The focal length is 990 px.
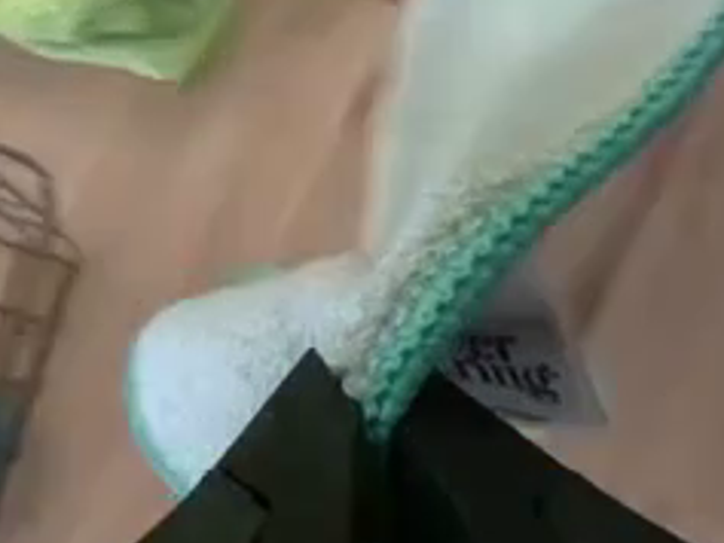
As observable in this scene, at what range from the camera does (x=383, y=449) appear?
0.088 meters

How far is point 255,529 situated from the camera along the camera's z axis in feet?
0.215

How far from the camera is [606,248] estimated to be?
416 mm

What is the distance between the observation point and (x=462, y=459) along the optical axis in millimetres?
78

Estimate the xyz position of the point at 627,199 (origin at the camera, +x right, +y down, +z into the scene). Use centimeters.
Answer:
(10.9, -3.0, 41.8)

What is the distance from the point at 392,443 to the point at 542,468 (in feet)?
0.049

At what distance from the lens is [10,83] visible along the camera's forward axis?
1.430 ft

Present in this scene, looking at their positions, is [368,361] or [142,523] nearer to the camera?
[368,361]

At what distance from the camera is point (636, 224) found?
1.367 ft

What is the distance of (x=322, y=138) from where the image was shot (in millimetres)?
427

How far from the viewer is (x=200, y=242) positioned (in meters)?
0.425

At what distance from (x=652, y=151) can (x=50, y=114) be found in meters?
0.262

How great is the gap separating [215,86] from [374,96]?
0.231 ft

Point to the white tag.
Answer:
[511,376]

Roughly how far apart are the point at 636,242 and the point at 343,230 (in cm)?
12.1

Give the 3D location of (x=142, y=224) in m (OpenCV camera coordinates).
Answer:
(-0.097, -0.021, 0.426)

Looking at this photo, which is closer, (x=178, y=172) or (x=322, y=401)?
(x=322, y=401)
